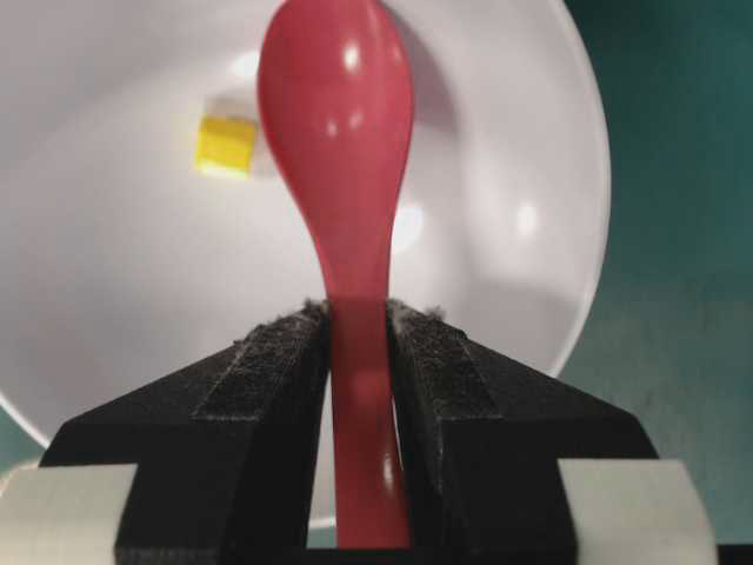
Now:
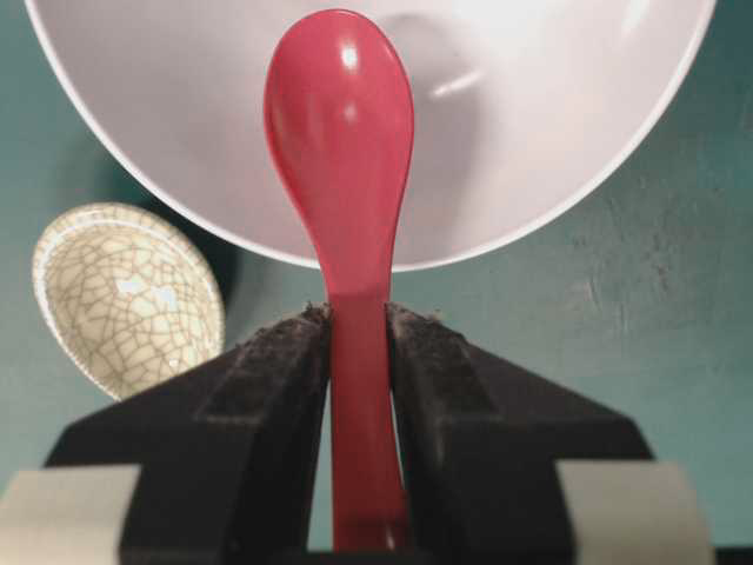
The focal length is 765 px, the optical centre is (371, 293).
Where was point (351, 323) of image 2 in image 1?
moved
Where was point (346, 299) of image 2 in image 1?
moved
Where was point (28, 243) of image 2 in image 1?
out of view
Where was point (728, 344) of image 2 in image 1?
out of view
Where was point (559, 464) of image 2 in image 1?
on the gripper
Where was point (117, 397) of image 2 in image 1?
out of view
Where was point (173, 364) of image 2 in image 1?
out of view
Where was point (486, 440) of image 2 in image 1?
on the gripper
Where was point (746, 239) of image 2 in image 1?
[721, 463]
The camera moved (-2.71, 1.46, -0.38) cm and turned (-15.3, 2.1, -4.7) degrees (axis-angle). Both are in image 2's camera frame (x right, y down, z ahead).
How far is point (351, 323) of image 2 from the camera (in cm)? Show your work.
In image 1: it moved, so can't triangulate
Depth by eye ≈ 16.3 cm
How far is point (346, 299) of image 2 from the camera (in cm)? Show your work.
In image 1: it moved, so can't triangulate
Depth by eye ≈ 16.5 cm
